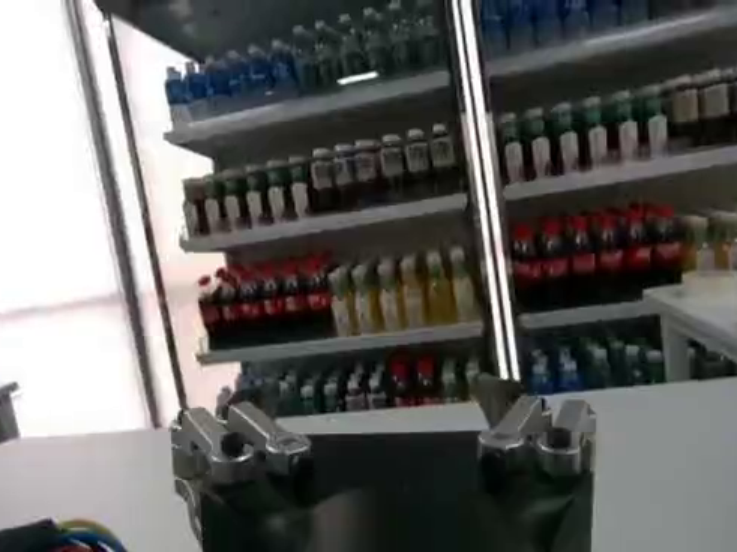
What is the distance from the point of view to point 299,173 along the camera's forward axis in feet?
4.91

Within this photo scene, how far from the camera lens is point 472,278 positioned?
4.613 feet

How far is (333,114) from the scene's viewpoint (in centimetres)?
150.3

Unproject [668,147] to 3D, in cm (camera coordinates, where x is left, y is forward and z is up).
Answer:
(-79.5, 131.4, 33.9)

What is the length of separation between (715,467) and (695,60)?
1.49m

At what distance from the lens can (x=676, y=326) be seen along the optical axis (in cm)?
106.6

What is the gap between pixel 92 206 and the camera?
2.30 metres

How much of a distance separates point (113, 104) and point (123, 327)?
1021 millimetres

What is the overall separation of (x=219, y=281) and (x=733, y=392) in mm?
1367

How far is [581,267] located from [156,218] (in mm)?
1789

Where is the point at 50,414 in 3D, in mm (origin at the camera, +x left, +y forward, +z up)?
(1617, 2484, -704)

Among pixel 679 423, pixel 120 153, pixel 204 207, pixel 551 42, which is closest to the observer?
pixel 679 423

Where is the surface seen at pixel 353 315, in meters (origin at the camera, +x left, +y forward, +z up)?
(0.045, 1.472, -0.118)

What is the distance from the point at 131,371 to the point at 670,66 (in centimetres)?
247.5

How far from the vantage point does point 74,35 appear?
2181 millimetres

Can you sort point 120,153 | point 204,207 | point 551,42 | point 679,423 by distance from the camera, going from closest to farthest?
point 679,423 < point 551,42 < point 204,207 < point 120,153

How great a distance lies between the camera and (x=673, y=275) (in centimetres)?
131.3

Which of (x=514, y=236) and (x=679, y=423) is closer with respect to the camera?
(x=679, y=423)

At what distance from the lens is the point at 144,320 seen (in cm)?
229.9

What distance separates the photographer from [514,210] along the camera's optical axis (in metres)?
1.58

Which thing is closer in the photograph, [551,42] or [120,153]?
[551,42]

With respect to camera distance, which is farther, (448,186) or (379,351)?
(379,351)

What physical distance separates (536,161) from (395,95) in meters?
0.44
